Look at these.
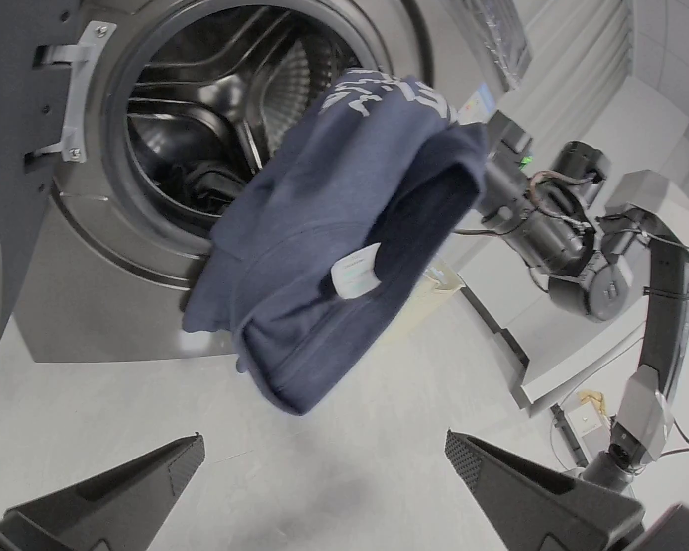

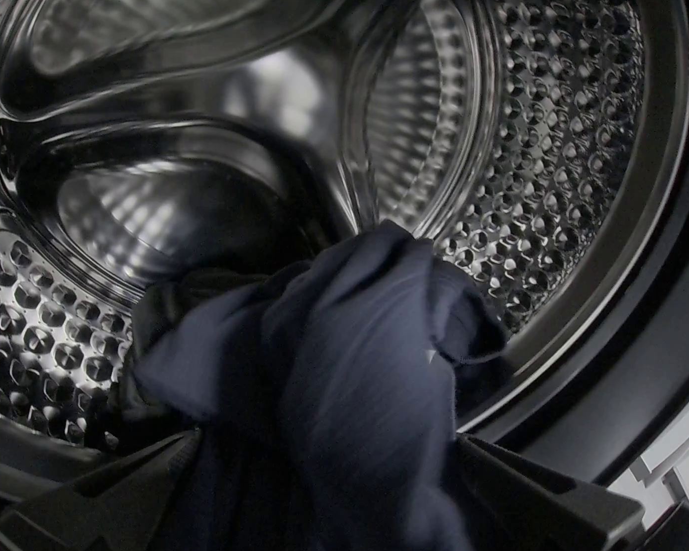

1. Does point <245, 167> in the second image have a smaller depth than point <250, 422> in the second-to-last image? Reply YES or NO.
YES
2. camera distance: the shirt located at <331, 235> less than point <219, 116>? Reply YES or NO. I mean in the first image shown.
YES
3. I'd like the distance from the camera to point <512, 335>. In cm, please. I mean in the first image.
227.8
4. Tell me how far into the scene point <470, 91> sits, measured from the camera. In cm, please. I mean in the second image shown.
26.9
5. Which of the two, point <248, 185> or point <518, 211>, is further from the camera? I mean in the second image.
point <518, 211>
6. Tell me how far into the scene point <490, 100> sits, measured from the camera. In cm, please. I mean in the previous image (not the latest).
34.5
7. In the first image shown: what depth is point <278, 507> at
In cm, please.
36.1
